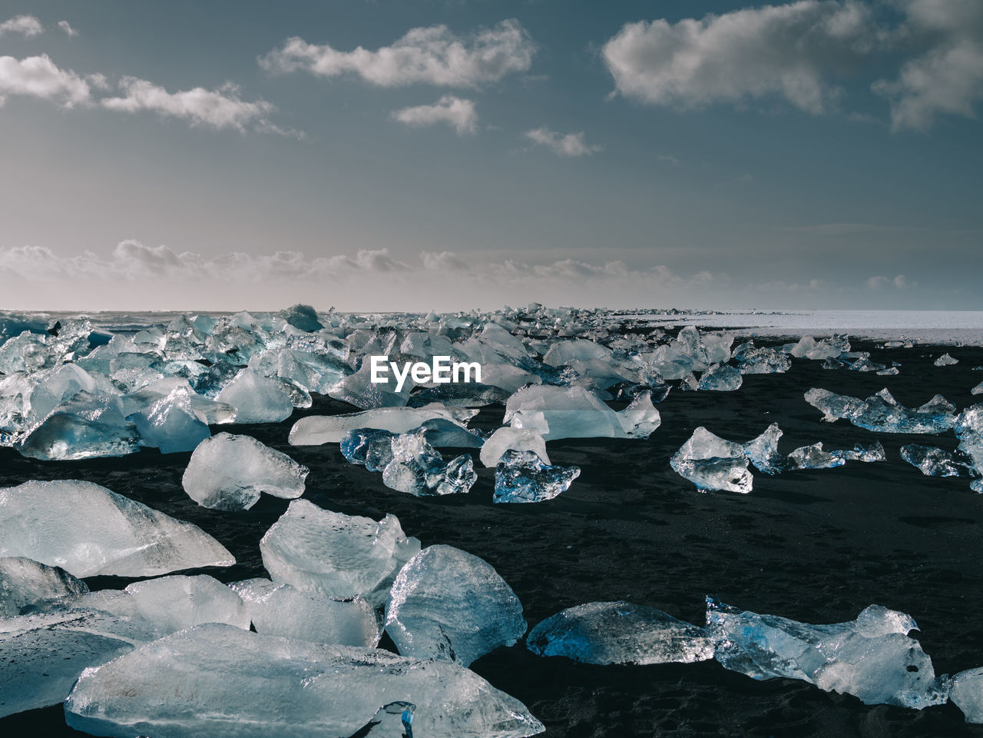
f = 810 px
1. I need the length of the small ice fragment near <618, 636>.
50 cm.
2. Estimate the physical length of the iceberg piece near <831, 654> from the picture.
62 cm.
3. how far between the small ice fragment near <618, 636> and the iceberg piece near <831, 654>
57 cm.
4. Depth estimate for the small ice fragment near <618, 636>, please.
217 cm.
